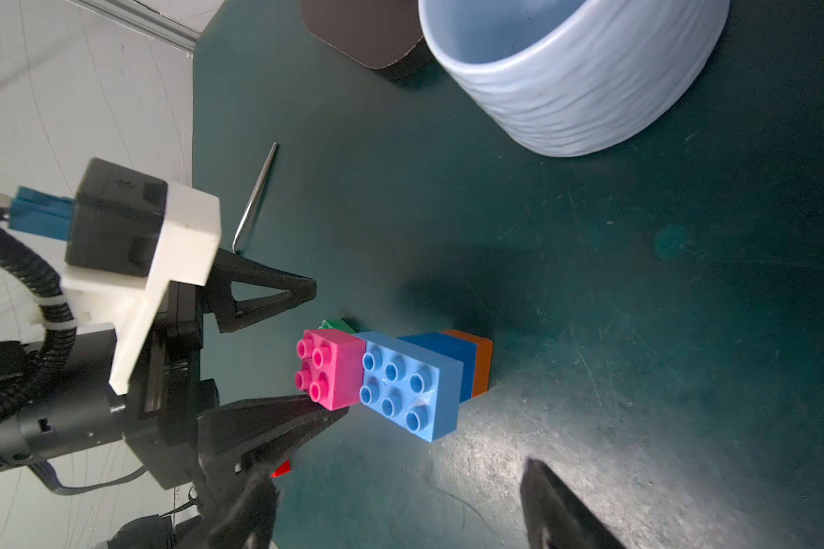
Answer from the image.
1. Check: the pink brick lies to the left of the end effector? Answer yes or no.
Yes
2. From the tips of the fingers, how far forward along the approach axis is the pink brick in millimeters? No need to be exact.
75 mm
